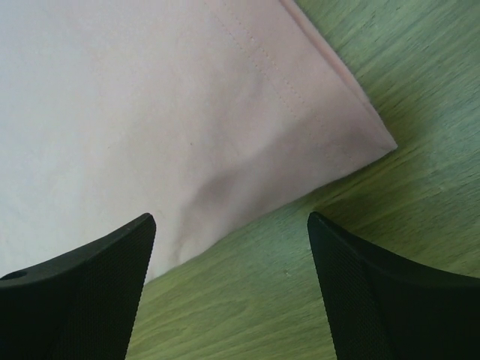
Determine the axial distance between the fingertips and the cloth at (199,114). Answer in a sentence. -> It's 0.049 meters.
To center the gripper on the cloth, go left or right? Tell me briefly. -> Left for the cloth.
